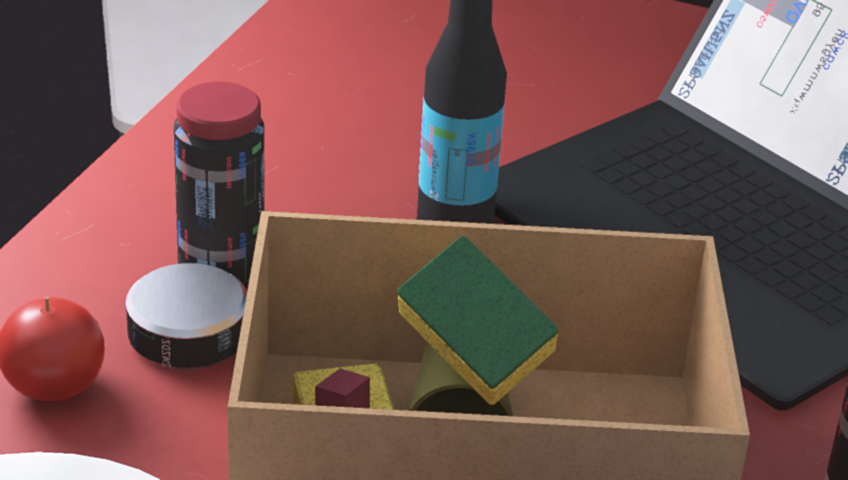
**Question:** how far apart the spot at column 173, row 6 and the laptop at column 732, row 181
(in m) Round it.
**Answer:** 1.4 metres

**Question:** Please determine how far apart the can at column 186, row 316 and the sponge at column 477, row 319 are. (in m) Round it.
**Answer:** 0.2 metres

**Question:** Estimate depth: the sponge at column 477, row 319. (in m) Round it.
**Answer:** 1.1 metres

